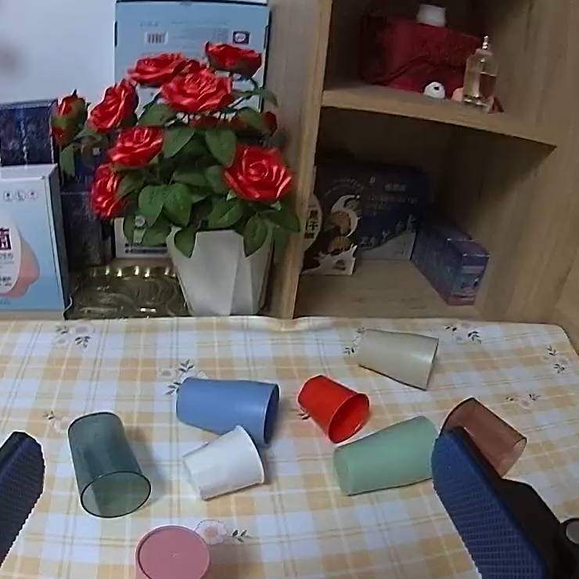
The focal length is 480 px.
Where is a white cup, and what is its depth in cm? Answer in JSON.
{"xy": [227, 465], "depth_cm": 44.9}
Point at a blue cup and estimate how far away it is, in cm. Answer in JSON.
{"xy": [213, 404], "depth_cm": 51.6}
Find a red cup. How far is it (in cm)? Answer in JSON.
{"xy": [336, 408], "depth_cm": 51.8}
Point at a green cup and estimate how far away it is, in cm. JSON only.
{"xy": [392, 458], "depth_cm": 45.7}
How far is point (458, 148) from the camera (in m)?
0.920
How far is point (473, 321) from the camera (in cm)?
78.5
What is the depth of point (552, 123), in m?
0.622
